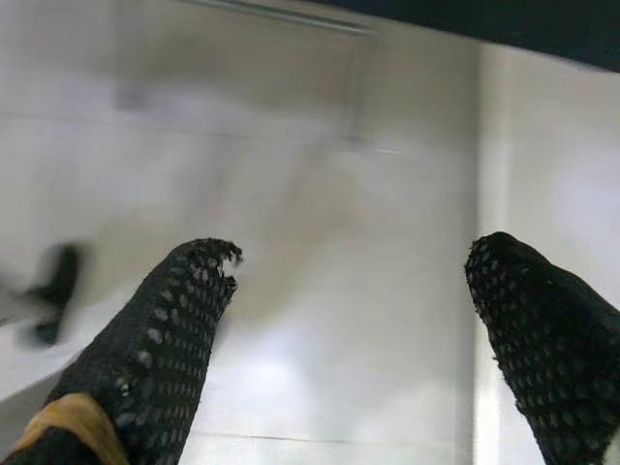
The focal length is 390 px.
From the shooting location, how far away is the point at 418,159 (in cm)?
77.6

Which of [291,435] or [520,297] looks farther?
[291,435]

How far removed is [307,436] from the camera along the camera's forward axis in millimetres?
640

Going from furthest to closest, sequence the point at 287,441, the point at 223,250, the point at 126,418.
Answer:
the point at 287,441 > the point at 223,250 > the point at 126,418

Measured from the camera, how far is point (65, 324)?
0.609 metres

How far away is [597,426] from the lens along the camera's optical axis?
6.0 centimetres

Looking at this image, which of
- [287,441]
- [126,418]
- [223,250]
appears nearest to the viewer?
[126,418]

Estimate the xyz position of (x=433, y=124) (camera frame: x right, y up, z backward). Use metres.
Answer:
(0.244, 0.215, -0.785)

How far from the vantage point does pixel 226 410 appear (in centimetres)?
62.8

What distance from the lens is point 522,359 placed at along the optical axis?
3.00 inches

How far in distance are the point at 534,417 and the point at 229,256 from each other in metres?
0.071

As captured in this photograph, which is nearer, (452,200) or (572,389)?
(572,389)

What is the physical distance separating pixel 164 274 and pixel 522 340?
0.233 ft

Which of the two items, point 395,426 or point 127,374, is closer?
point 127,374

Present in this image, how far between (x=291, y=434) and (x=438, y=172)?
0.550 m

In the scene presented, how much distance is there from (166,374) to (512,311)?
6.7 cm

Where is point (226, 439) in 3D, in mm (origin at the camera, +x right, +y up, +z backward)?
(-140, -337, -625)

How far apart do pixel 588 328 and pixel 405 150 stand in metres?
0.748

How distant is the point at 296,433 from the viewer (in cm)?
63.8

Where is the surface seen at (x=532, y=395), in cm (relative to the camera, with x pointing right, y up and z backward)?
(4.2, -3.1, -7.4)

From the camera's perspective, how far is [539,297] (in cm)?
7.2

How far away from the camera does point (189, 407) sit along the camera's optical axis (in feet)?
0.237
